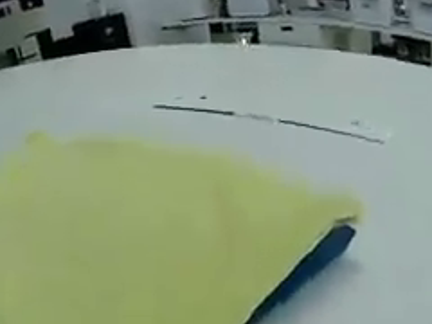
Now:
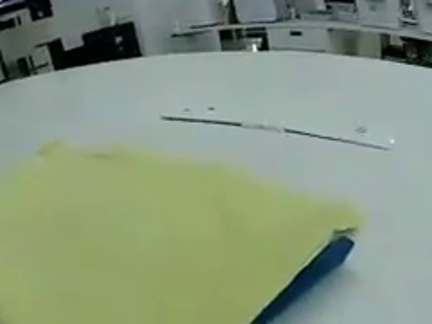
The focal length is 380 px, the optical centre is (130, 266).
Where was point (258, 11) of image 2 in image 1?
[250, 6]
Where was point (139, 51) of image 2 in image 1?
[129, 42]
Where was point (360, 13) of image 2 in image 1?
[353, 10]
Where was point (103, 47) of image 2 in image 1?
[93, 38]
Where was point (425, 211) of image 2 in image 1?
[422, 204]
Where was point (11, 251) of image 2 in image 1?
out of view
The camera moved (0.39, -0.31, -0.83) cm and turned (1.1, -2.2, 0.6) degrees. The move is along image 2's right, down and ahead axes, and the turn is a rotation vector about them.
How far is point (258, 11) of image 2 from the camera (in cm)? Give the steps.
In image 1: (250, 6)
Lens distortion: too large to triangulate
Depth ≈ 190.8 cm
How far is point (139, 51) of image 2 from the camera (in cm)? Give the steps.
In image 1: (129, 42)
Lens distortion: too large to triangulate
Depth ≈ 255.0 cm
